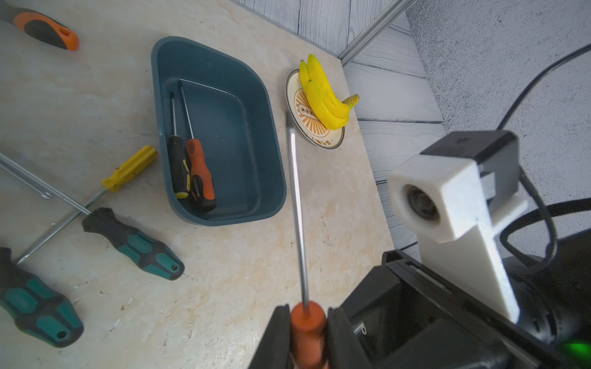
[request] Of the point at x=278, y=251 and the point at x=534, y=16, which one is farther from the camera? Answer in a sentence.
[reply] It would be the point at x=534, y=16.
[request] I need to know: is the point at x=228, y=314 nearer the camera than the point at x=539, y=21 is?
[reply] Yep
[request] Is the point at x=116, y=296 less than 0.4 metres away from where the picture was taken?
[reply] Yep
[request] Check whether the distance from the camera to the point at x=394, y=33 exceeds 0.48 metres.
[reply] Yep
